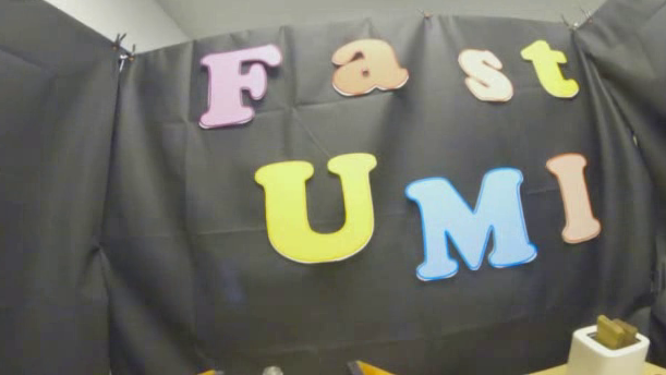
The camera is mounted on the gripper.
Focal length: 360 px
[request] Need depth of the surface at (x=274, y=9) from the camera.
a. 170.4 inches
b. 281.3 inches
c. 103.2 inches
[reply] c
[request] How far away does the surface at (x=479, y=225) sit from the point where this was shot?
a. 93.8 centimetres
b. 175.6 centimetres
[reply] a
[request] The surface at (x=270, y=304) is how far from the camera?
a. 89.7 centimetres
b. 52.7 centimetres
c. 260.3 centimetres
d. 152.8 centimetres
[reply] a
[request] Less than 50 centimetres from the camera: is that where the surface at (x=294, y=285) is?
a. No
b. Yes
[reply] a
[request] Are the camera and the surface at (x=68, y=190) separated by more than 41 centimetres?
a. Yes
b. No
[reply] a
